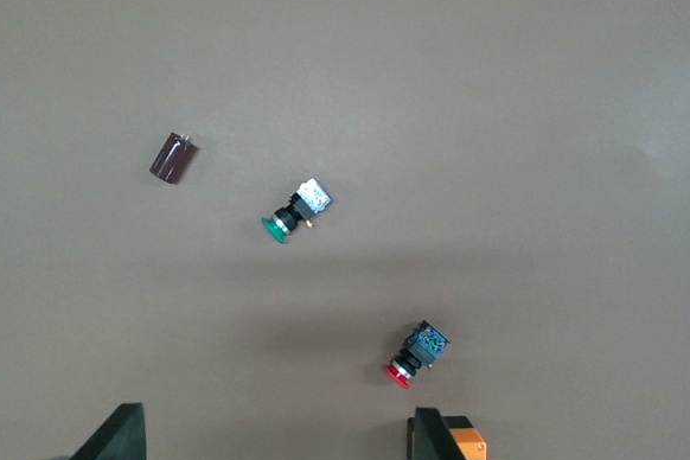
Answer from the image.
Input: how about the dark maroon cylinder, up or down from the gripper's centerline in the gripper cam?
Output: Up
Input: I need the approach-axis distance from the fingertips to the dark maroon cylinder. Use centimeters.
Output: 36.0 centimetres
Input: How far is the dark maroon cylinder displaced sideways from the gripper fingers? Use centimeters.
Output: Left by 13.6 centimetres
